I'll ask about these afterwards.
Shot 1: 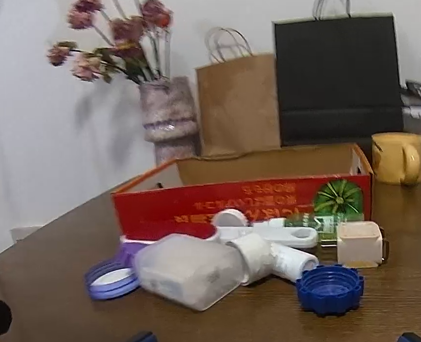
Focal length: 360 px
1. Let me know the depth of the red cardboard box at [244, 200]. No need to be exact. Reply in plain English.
That's 43 centimeters.
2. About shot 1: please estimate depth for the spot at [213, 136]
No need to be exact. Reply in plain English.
I'd estimate 89 centimeters.
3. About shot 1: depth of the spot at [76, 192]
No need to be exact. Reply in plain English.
The depth is 120 centimeters.
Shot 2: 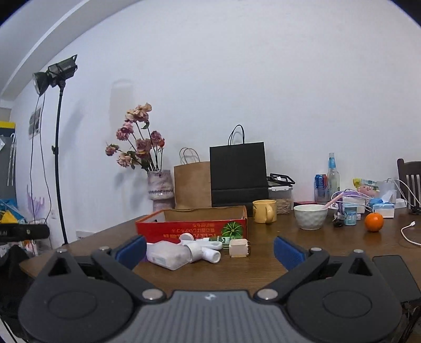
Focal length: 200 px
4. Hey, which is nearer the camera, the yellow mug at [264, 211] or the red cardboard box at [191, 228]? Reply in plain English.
The red cardboard box, it seems.
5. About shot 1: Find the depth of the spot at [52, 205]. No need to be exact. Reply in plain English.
126 centimeters.
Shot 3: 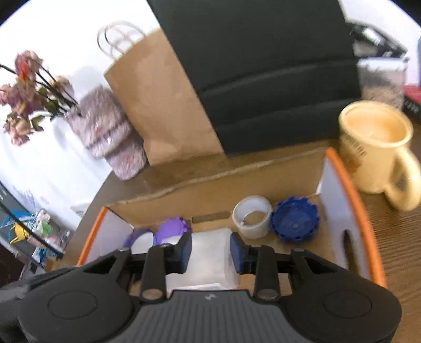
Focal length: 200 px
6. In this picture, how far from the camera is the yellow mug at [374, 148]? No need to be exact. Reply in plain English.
Somewhere near 14 centimeters.
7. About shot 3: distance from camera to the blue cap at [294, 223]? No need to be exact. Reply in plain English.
Its depth is about 20 centimeters.
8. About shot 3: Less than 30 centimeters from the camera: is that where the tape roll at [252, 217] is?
Yep
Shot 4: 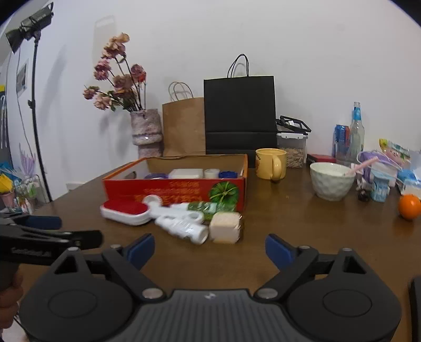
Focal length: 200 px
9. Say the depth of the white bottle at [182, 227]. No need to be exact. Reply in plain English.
I'd say 30 centimeters.
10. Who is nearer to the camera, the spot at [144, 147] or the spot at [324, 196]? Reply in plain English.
The spot at [324, 196], I think.
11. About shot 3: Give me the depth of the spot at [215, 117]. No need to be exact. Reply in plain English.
About 31 centimeters.
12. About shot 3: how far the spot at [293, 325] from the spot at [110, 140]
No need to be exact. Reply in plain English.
Straight line: 47 centimeters.
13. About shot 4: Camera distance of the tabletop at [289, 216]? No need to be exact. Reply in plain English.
About 36 centimeters.
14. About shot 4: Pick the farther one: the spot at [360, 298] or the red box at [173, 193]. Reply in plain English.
That would be the red box at [173, 193].
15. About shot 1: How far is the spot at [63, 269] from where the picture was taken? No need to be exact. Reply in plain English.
Depth: 45 centimeters.
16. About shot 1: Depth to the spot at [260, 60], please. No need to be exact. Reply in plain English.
I'd estimate 81 centimeters.
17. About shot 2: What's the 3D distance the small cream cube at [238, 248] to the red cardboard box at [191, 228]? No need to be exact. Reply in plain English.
Best guess: 16 centimeters.
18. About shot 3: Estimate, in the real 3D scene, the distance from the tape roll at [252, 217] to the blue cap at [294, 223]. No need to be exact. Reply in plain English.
Roughly 6 centimeters.
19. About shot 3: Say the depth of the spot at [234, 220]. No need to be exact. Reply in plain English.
I'd estimate 22 centimeters.
